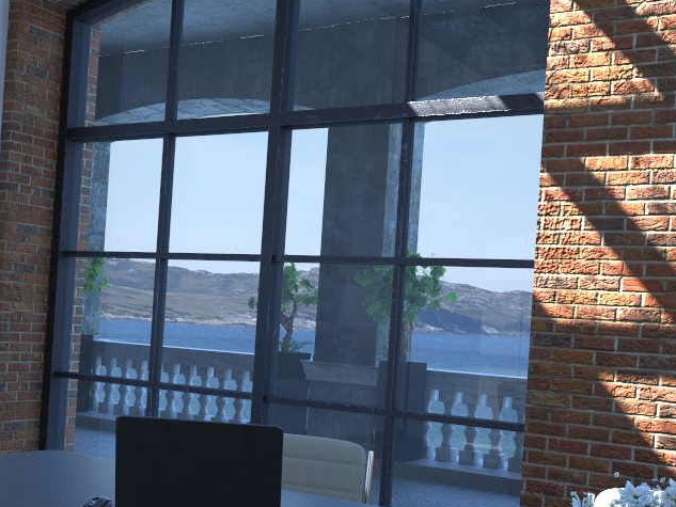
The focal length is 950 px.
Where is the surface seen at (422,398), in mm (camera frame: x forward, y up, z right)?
(5071, -785, 456)

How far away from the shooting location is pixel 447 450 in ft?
16.3

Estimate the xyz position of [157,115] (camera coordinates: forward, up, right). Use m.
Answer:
(6.24, 0.89, -1.18)

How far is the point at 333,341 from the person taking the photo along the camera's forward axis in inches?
212

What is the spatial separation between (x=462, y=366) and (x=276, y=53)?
2184 mm

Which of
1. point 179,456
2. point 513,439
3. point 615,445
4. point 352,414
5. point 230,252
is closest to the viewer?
point 179,456

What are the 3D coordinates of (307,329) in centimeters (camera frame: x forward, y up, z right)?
(550, -44, -18)

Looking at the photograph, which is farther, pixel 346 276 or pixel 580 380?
pixel 346 276

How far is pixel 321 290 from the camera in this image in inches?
215

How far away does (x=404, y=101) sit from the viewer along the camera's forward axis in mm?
5259

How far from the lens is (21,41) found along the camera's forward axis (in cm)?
632

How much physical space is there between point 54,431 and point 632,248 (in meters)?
4.18

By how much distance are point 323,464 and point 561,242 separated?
1655 mm

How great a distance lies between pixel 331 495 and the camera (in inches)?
127

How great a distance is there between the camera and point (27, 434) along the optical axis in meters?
6.34

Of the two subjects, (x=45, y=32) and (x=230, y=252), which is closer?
(x=230, y=252)

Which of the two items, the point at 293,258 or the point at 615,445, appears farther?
the point at 293,258

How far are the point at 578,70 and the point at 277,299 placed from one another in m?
2.23

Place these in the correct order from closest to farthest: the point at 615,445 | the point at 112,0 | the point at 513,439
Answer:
the point at 615,445, the point at 513,439, the point at 112,0

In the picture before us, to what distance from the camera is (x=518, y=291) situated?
15.9 ft

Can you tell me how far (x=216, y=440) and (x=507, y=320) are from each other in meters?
2.97

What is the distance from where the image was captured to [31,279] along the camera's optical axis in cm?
638

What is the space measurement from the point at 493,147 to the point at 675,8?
3.90ft
